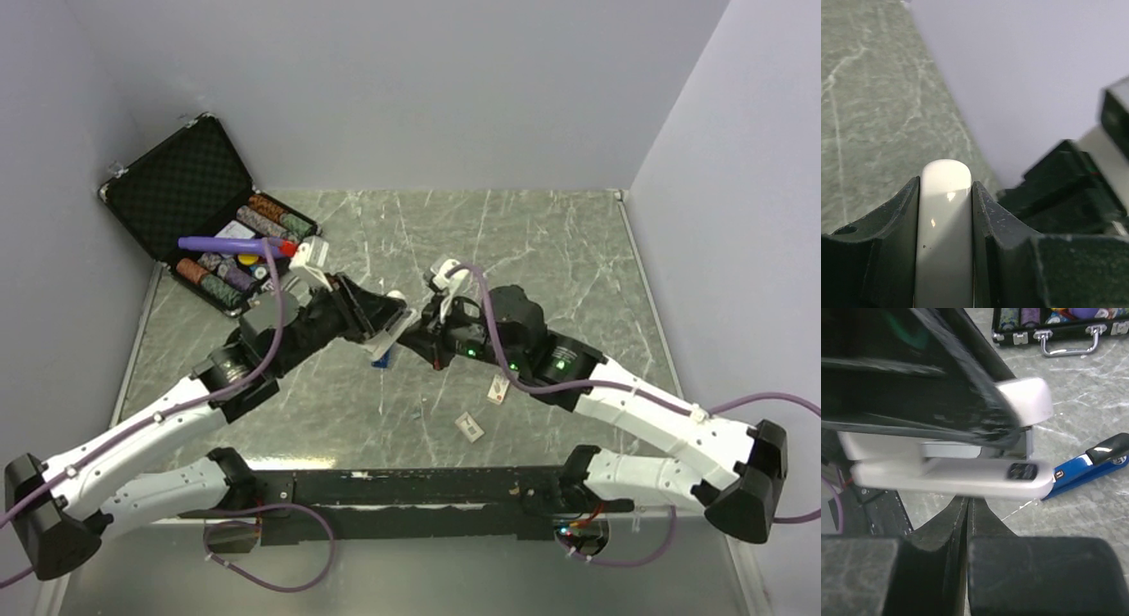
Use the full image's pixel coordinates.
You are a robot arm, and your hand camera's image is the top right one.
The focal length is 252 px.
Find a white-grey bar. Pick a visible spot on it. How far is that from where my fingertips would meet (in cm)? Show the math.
Where the fingertips would meet: pixel (948, 185), depth ≈ 14.9 cm
White-grey bar: pixel (943, 231), depth ≈ 12.1 cm
Forward = object depth - fingertip depth = 12.1 - 14.9 = -2.8 cm
Right of the fingertips ≈ -0.1 cm
Down from the fingertips ≈ 1.9 cm
Distance = sqrt(forward^2 + right^2 + down^2) = sqrt((-2.8)^2 + (-0.1)^2 + 1.9^2) = 3.4 cm
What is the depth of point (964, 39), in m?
0.747
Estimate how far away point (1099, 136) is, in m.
0.166
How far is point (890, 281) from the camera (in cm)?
8.1
